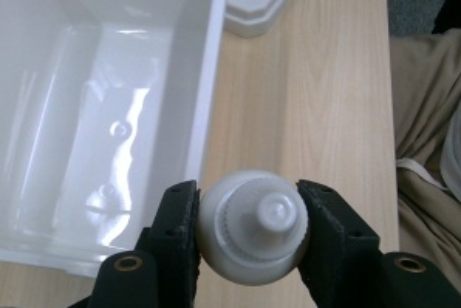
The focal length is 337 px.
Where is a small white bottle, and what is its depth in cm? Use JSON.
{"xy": [254, 232], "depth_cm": 7.9}
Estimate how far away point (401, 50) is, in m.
0.408
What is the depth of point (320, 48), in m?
0.322
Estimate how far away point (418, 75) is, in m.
0.396
